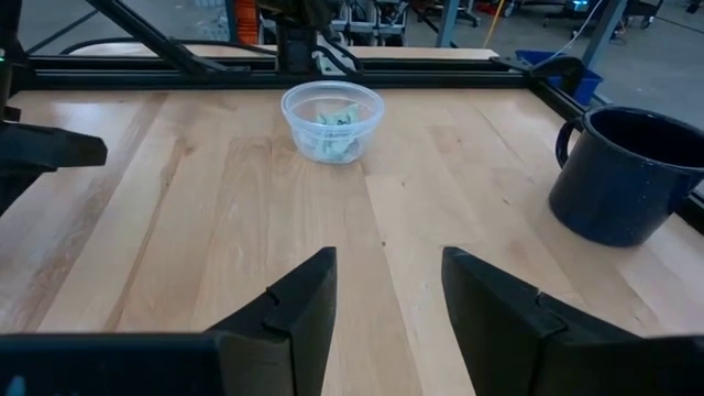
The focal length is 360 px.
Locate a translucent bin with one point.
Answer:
(333, 119)

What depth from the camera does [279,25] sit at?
45.5 centimetres

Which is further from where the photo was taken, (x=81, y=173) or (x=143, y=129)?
(x=143, y=129)

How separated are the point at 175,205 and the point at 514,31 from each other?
3.867 m

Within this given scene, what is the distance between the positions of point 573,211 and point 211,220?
12.40 inches

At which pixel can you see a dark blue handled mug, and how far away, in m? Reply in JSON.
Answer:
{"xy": [622, 171], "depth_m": 0.268}

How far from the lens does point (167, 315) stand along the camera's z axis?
23.1cm

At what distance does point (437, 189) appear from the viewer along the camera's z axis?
349 millimetres

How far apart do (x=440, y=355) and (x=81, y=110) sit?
473mm

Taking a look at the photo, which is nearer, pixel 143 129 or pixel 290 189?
pixel 290 189

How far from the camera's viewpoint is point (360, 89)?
0.392 m

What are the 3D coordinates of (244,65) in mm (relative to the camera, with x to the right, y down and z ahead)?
(-159, -196, 516)

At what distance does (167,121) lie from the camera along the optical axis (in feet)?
1.356

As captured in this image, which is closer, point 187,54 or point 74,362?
point 74,362

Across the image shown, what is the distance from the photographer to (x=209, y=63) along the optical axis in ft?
1.556

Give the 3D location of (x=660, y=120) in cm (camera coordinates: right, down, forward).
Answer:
(27.0, -7.0, 31.0)

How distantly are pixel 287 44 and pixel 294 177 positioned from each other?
220 mm

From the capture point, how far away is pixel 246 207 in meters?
0.314

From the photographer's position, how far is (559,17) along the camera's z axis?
373.6 cm
